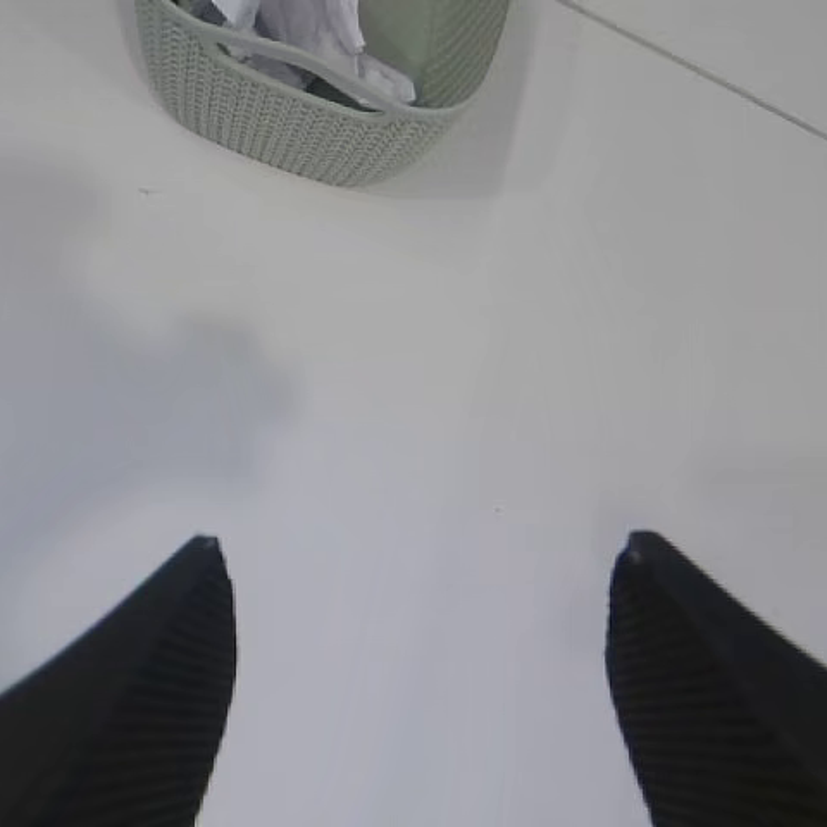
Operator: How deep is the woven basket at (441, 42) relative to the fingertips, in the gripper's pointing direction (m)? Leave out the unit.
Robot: 0.387
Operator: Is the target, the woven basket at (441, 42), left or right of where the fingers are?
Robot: right
